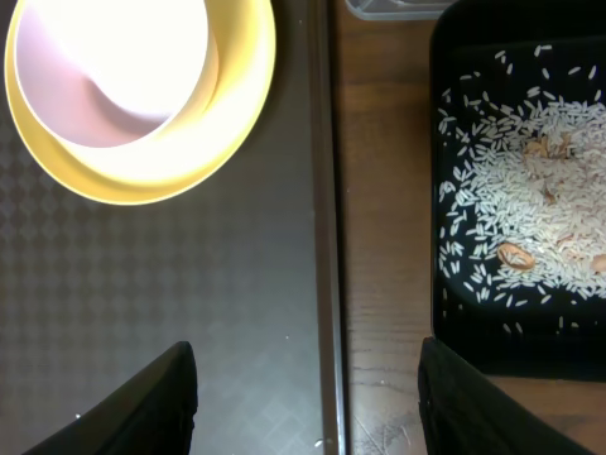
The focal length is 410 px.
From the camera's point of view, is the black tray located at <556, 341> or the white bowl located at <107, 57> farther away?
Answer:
the white bowl
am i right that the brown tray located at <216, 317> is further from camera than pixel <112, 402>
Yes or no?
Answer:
yes
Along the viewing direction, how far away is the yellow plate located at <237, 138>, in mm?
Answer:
about 252 mm
